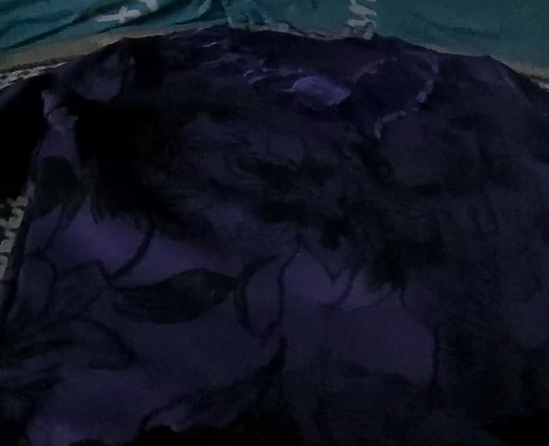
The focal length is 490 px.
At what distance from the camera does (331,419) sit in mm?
151

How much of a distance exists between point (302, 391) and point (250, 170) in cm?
14.9

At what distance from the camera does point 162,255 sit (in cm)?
21.0

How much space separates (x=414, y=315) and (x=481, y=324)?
31mm

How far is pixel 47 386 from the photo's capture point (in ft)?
0.517

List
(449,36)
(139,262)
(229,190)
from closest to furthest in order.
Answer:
(139,262) < (229,190) < (449,36)

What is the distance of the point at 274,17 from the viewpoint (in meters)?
0.524

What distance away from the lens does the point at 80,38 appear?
0.487 meters

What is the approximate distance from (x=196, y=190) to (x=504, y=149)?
0.776ft

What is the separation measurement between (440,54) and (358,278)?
1.291 ft

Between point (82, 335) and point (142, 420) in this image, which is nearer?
point (142, 420)

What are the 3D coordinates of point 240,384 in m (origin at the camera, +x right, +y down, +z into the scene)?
(-0.012, 0.055, 0.161)

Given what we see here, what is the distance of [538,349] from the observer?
7.22 inches

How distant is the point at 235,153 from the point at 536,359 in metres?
0.202

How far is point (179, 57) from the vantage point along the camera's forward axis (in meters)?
0.425

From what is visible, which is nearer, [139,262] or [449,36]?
[139,262]

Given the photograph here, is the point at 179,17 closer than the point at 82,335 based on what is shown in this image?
No

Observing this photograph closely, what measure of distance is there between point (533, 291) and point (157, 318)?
17.4 centimetres

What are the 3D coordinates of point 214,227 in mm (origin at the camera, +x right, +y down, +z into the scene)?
(-28, 2, 230)

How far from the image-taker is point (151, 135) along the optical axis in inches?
12.07

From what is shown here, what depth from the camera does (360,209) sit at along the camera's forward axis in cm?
25.4

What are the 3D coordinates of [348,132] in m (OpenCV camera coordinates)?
(0.049, -0.064, 0.333)

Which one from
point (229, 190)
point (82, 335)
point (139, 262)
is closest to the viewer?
point (82, 335)
